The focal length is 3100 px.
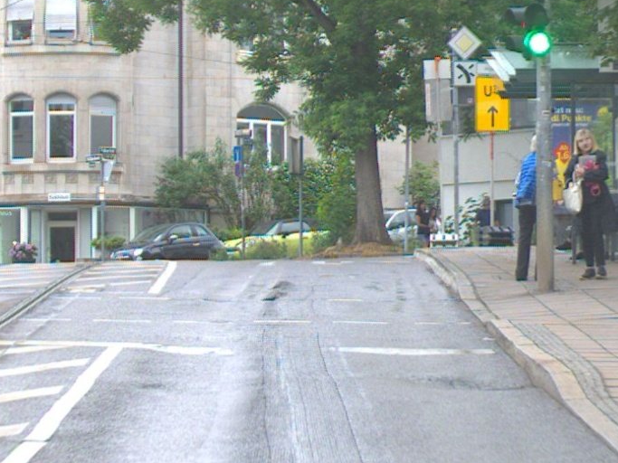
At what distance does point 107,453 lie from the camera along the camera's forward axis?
15448mm

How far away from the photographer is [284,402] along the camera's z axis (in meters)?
18.4

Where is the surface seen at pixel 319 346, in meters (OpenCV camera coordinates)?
(0.08, 0.88, 23.63)

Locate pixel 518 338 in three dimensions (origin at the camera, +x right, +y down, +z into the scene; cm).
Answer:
(169, 86, 2496)

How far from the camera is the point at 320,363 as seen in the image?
21767 mm

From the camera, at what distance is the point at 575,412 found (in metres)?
18.1

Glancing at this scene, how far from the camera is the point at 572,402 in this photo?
1878 cm

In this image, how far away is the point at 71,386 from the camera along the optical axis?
1924 centimetres

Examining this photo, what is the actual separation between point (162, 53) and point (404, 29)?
40.4ft

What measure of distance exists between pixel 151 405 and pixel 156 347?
499cm

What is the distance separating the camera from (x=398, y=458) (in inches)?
593

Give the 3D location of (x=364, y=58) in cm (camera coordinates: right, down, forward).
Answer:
(127, -394, 7095)

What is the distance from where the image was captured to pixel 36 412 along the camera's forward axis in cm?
1709

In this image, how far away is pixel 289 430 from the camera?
16529 mm
